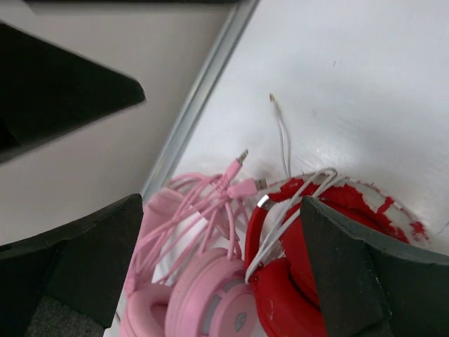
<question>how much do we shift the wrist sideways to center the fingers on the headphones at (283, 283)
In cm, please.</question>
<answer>From here, 4.6 cm to the right.</answer>
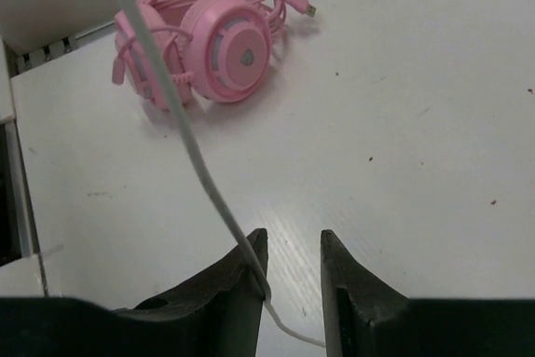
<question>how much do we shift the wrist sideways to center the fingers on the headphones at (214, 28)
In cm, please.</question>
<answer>From here, 7.8 cm to the left.</answer>
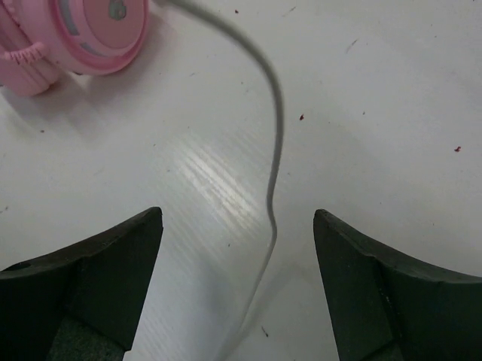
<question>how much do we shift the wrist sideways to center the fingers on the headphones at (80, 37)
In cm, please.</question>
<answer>From here, 10.9 cm to the left.</answer>
